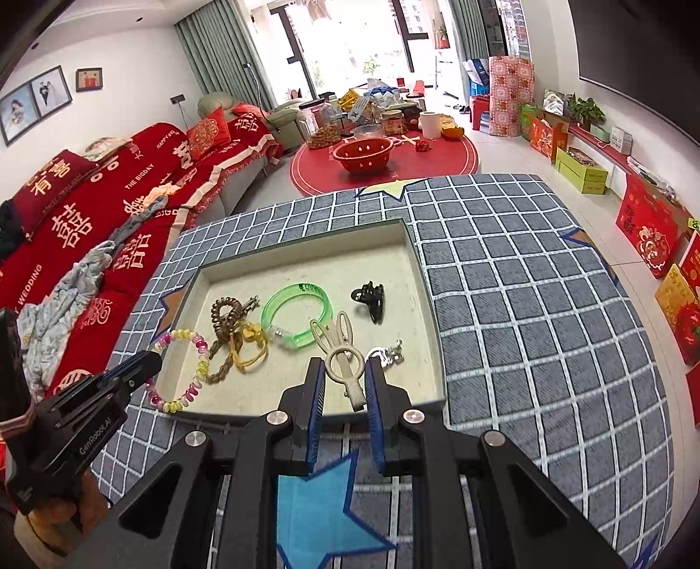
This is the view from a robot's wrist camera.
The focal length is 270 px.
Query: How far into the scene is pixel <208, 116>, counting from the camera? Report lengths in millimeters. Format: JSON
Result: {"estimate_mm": 1603}
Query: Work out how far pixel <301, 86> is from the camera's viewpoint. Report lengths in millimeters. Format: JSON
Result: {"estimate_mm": 3366}
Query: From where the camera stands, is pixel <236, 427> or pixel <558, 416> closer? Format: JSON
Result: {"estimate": "pixel <558, 416>"}
